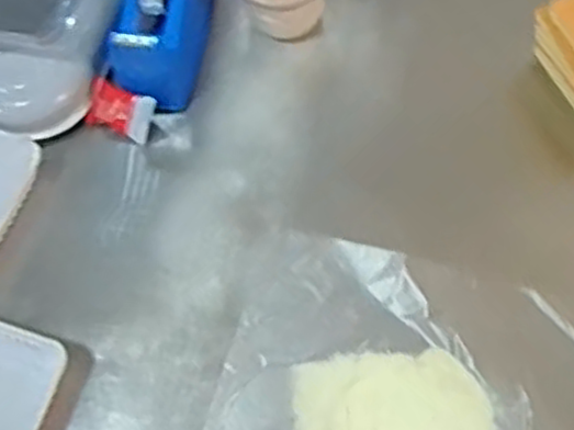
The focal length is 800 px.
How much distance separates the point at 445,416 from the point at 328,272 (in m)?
0.141

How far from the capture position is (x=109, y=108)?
0.692m

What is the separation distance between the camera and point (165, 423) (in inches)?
23.58

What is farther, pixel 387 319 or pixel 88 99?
pixel 88 99

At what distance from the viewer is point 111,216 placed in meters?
0.679

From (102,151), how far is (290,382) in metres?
0.258

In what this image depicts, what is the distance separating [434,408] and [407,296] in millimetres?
88

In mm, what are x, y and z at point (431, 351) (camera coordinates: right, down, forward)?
(110, 104, 607)

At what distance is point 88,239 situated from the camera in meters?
0.673

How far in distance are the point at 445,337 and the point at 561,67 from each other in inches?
9.58

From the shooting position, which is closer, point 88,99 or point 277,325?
point 277,325

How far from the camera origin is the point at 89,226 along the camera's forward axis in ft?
2.223

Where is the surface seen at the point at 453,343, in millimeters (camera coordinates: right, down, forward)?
(126, 98, 603)

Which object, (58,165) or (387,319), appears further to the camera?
(58,165)

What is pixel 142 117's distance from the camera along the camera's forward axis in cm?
68.5

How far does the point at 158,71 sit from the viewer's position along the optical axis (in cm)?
67.9

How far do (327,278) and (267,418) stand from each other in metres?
0.116

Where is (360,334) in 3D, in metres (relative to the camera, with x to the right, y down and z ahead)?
(0.057, 0.092, 0.618)

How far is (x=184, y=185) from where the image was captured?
683mm

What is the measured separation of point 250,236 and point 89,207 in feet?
0.472

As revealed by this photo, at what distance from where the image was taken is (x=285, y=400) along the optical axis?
1.975 ft
